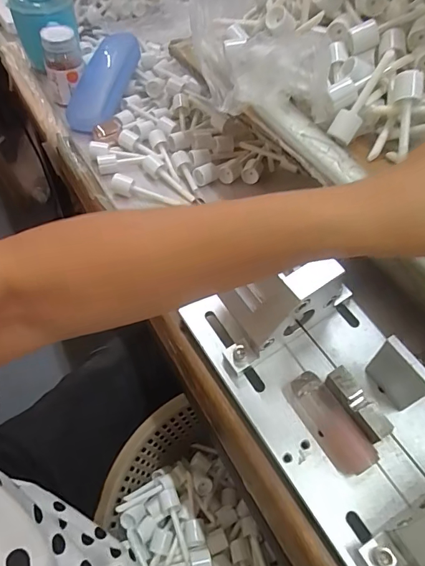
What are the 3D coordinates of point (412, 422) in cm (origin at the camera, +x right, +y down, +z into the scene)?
(13.7, 9.6, 28.3)

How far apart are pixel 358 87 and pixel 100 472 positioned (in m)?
0.452

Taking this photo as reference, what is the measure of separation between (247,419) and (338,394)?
7.0 centimetres

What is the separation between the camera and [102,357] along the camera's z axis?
1.586 feet

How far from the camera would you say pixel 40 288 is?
211 millimetres

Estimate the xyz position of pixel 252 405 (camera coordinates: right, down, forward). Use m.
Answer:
(0.029, 0.090, 0.301)

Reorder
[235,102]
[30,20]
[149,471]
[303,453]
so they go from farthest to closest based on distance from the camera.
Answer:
[30,20], [149,471], [235,102], [303,453]

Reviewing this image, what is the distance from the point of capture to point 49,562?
0.185 metres

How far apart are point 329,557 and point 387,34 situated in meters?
0.395

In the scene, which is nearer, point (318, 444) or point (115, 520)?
point (318, 444)

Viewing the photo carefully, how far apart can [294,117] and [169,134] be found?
0.192m

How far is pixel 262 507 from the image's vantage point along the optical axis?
307 millimetres

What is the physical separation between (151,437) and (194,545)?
0.392 ft

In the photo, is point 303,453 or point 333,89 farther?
point 333,89

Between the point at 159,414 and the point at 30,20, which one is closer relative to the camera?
the point at 159,414

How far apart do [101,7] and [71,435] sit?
0.648 metres

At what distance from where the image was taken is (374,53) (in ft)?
1.145

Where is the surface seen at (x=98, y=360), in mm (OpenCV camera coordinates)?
(-134, 91, 483)

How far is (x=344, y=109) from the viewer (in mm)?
331

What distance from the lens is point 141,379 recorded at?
476mm

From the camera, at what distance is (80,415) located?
1.502 ft

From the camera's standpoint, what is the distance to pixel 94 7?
67.2cm

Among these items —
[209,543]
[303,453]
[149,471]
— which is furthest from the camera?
[149,471]
